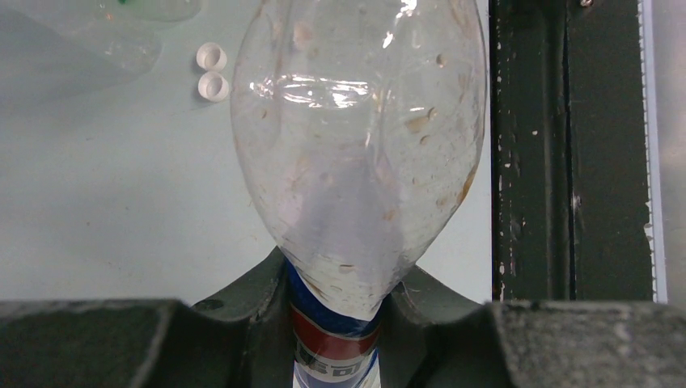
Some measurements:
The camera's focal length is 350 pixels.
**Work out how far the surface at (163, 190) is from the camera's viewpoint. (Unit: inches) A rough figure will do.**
Approximately 16 in.

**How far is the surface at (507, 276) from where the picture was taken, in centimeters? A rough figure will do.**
Approximately 31 cm.

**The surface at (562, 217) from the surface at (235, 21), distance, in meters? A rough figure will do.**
Approximately 0.40 m.

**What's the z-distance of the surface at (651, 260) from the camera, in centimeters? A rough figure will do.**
Approximately 29 cm.

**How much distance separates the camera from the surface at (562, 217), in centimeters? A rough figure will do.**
Approximately 31 cm.

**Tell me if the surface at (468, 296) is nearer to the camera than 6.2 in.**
No.

